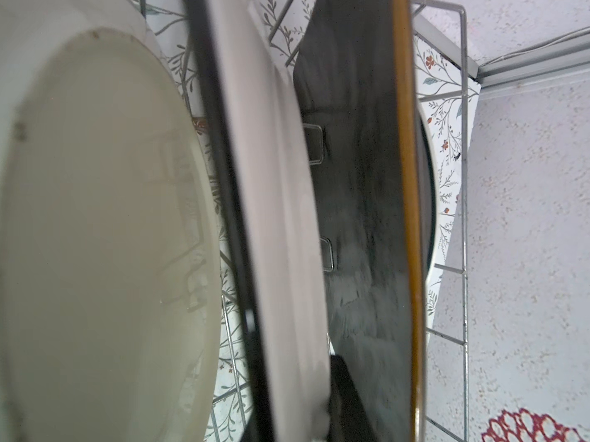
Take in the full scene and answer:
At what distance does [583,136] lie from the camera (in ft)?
1.15

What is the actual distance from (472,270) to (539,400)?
0.578 ft

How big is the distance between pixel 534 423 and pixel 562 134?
37.5cm

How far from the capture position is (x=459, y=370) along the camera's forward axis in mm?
453

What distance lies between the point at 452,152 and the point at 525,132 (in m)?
0.12

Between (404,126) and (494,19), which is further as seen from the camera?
(494,19)

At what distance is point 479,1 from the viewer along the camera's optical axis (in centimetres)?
33.7

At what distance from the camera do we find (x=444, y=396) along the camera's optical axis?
46.9cm

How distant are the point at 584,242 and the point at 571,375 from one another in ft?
0.52

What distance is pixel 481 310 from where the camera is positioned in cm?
43.4

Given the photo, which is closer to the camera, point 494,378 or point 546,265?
point 546,265

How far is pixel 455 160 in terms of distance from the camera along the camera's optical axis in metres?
0.41

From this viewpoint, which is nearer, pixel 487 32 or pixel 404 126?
pixel 404 126

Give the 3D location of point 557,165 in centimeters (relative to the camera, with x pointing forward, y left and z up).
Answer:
(37.1, -37.1, 7.4)

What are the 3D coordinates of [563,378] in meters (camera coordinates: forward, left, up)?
(0.342, -0.344, -0.189)

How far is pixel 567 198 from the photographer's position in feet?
1.17

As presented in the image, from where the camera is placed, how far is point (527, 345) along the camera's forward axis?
0.38 metres

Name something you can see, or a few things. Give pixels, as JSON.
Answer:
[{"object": "glossy black plate", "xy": [362, 195]}, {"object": "thin pale plate", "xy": [276, 211]}, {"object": "broad white plate", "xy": [99, 251]}]
